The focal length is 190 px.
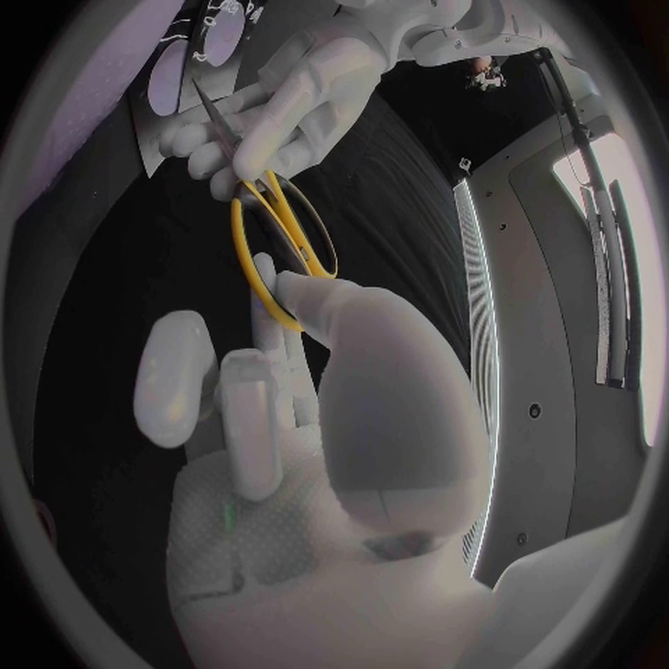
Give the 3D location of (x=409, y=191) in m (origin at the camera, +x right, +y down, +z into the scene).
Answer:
(0.570, -0.814, 1.129)

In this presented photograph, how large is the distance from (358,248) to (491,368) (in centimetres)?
116.5

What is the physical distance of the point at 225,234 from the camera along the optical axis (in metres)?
0.47

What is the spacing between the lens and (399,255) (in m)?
0.90

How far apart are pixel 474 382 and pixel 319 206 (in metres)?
1.34

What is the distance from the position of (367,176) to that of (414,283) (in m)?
0.54

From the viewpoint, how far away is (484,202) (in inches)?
57.04

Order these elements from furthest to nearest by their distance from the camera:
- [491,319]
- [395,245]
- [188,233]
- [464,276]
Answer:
[464,276] > [491,319] > [395,245] > [188,233]

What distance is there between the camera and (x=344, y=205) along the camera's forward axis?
29.36 inches

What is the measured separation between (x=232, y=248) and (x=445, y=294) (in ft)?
4.10

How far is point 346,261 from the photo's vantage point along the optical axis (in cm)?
69.6

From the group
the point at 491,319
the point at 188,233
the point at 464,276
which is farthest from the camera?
the point at 464,276

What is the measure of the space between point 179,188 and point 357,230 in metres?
0.69

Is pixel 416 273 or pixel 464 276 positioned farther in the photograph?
pixel 464 276

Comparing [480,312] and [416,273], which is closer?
[416,273]

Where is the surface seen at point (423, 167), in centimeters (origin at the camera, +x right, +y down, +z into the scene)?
(93.1, -132.1, 145.5)

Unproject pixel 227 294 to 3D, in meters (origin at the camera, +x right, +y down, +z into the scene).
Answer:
(-0.273, -0.083, 0.457)

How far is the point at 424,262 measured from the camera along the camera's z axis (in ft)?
3.40

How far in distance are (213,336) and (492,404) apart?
1.53 m

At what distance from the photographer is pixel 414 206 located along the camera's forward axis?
3.674 feet

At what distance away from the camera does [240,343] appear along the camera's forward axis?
0.46 m

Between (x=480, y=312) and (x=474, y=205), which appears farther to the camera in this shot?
(x=474, y=205)

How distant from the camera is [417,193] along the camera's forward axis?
3.962 ft
